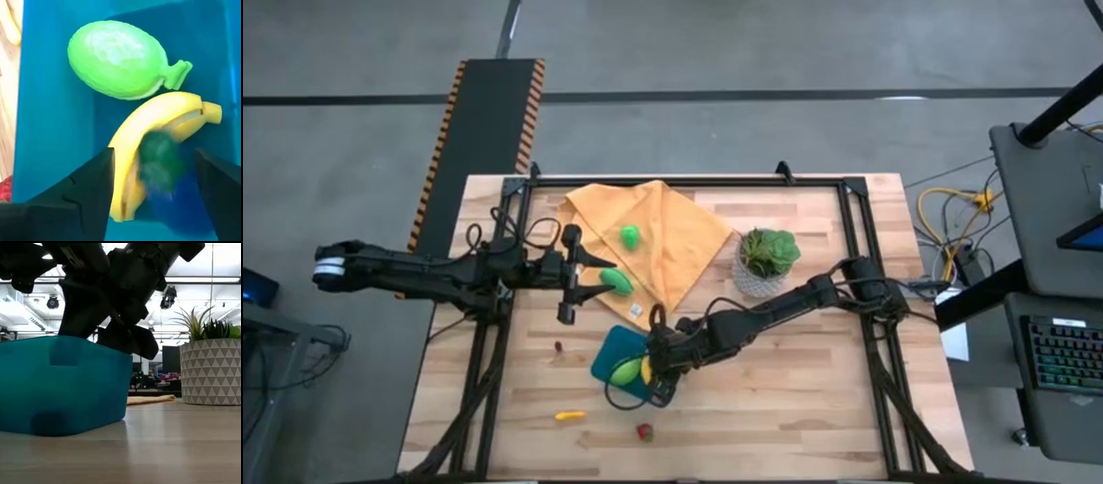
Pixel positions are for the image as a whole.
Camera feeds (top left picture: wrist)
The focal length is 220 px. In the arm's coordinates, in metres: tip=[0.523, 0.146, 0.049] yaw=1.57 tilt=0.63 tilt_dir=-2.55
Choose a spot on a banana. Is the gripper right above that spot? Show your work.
Banana: at (126, 142)
Where the gripper would land: (161, 156)
Gap right in the image ≈ -0.017 m
Gap up in the image ≈ 0.007 m
Image right, in the arm's axes = (cos(yaw), sin(yaw)) = (cos(1.57), sin(1.57)) = (0.001, 1.000)
Image up, in the arm's axes = (-sin(yaw), cos(yaw)) = (-1.000, 0.001)
Move = gap right × image right + gap up × image up = -0.017 × (0.001, 1.000) + 0.007 × (-1.000, 0.001) = (-0.007, -0.017) m
Target = tip + move = (0.523, 0.146) + (-0.007, -0.017) = (0.516, 0.129) m
Distance to move = √((-0.007)² + (-0.017)²) = 0.018 m
Lined up (within 0.02 m)? 0.018 < 0.02, so yes
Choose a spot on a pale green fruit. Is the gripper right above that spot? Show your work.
Pale green fruit: at (117, 61)
Where the gripper would land: (161, 156)
Gap right in the image ≈ -0.026 m
Gap up in the image ≈ 0.056 m
Image right, in the arm's axes = (cos(yaw), sin(yaw)) = (cos(1.57), sin(1.57)) = (0.001, 1.000)
Image up, in the arm's axes = (-sin(yaw), cos(yaw)) = (-1.000, 0.001)
Move = gap right × image right + gap up × image up = -0.026 × (0.001, 1.000) + 0.056 × (-1.000, 0.001) = (-0.056, -0.026) m
Target = tip + move = (0.523, 0.146) + (-0.056, -0.026) = (0.467, 0.120) m
Distance to move = √((-0.056)² + (-0.026)²) = 0.062 m
Lined up (within 0.02 m)? 0.062 ≥ 0.02, so no
